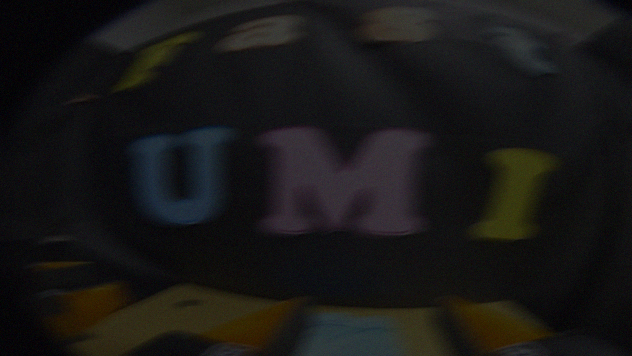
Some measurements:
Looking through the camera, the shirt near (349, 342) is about 45.4 centimeters away.
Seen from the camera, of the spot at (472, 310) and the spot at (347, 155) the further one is the spot at (347, 155).
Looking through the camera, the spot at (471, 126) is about 44.5 centimeters away.
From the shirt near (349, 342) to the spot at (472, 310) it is 52.3 centimeters.
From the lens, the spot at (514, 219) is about 44.2 centimeters away.
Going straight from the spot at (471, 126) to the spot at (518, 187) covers 21.7 centimeters.
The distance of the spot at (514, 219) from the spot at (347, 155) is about 46.2 centimeters.
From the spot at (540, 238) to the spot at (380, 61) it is 70.1 centimeters.
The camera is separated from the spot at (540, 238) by 42.6 centimeters.
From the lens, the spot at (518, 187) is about 42.9 centimeters away.
